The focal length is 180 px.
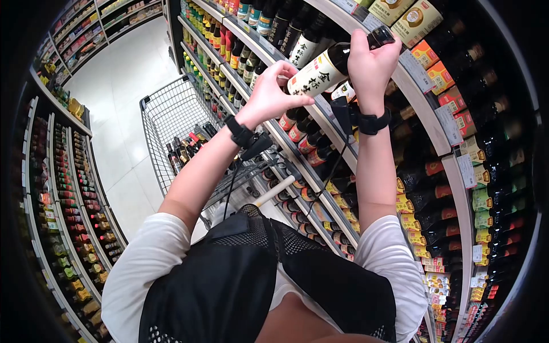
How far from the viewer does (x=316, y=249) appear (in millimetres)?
274

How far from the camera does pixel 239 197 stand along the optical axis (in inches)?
61.81

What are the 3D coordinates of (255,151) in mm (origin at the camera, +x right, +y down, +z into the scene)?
(-47, -35, 348)

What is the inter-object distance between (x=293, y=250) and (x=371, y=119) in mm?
247

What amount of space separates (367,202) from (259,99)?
291 millimetres

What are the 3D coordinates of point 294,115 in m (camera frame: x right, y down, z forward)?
(0.067, -0.224, 0.721)

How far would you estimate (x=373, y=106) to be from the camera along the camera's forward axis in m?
0.218

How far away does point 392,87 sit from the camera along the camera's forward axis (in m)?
0.329

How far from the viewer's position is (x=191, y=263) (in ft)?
0.593

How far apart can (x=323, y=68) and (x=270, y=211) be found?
1.498 m

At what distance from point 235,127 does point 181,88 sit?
0.888 metres

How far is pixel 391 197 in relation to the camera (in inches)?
11.66

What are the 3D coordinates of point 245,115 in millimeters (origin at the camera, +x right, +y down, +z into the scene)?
(-58, -94, 297)

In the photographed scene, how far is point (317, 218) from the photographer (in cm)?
108.9

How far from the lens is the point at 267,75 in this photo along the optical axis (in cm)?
28.9

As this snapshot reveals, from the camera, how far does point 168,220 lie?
0.761 feet

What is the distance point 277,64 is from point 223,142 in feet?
0.587

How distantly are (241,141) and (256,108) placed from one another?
2.56 inches

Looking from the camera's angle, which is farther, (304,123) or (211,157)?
(304,123)
